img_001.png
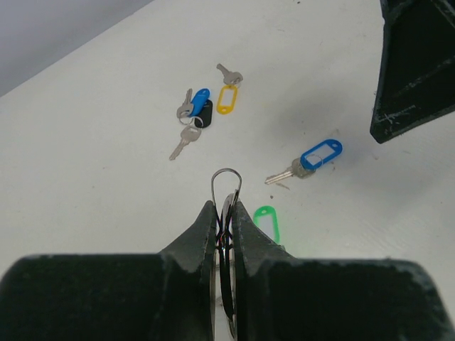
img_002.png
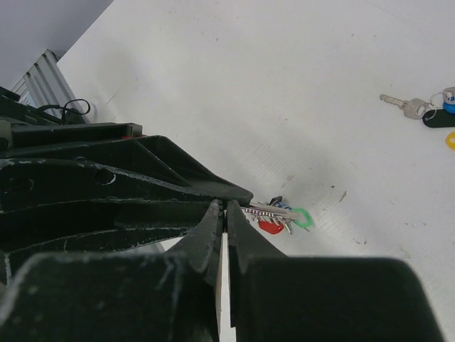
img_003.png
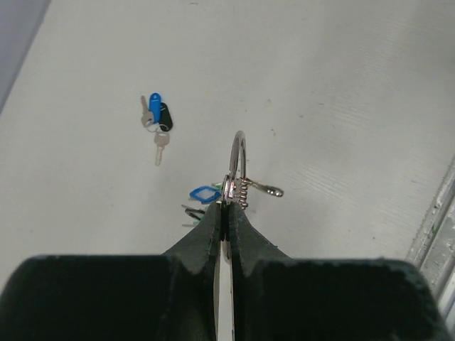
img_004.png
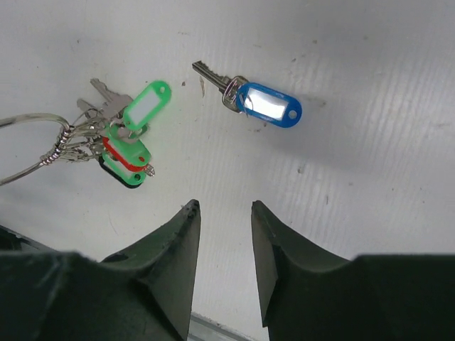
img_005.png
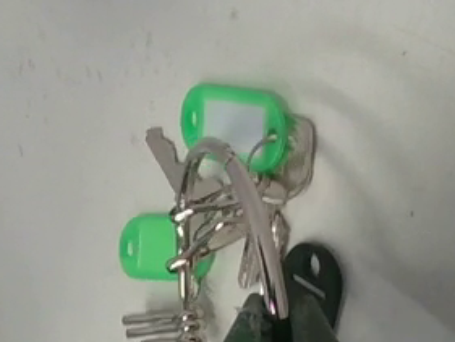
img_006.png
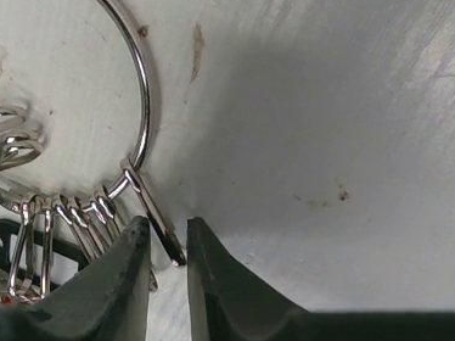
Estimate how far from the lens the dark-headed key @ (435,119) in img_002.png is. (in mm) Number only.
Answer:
310
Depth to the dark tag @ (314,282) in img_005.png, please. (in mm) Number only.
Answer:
161
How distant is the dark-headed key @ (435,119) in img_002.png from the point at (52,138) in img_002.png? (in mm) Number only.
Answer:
370
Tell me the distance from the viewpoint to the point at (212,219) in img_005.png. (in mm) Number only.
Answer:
190
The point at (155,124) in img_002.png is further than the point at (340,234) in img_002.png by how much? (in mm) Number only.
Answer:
141
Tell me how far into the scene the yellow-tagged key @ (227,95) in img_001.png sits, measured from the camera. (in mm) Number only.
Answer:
364
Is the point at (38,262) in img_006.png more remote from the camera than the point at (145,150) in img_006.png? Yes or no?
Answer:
Yes
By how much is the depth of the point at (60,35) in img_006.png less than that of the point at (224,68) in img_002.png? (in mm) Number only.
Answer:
302
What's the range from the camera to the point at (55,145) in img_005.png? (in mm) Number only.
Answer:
276
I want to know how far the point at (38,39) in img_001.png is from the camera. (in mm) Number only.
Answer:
484
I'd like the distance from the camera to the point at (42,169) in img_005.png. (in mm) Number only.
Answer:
286
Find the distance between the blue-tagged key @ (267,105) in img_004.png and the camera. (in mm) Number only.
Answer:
198
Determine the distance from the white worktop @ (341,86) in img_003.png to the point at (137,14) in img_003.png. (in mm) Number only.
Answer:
352
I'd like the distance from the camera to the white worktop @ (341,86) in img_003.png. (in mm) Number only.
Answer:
366
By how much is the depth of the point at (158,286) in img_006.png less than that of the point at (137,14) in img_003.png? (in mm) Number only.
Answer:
299
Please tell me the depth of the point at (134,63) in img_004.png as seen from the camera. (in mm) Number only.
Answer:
229
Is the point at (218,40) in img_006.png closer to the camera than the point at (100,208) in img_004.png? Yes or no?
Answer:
Yes
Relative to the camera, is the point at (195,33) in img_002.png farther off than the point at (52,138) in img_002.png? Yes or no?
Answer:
Yes
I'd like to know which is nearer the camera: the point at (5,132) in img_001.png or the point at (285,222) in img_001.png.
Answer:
point at (285,222) in img_001.png
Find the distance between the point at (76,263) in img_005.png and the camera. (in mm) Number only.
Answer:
265
